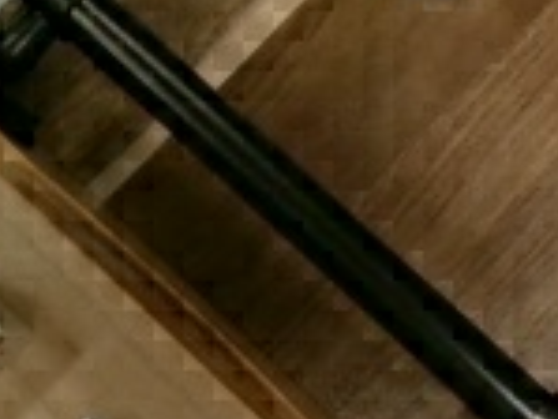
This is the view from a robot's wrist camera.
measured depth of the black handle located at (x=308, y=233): 379 millimetres
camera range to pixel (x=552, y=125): 444 millimetres
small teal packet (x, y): can't see any small teal packet
